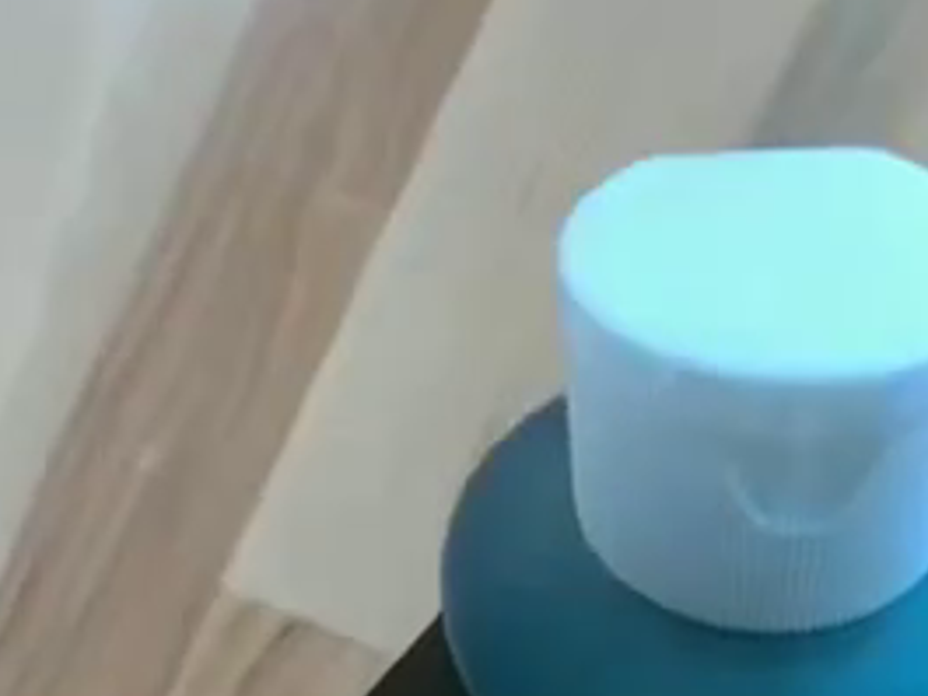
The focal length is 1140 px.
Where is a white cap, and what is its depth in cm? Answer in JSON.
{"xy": [782, 274], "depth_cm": 6.9}
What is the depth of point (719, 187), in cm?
7.6
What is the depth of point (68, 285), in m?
0.18
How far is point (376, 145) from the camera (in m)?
0.17
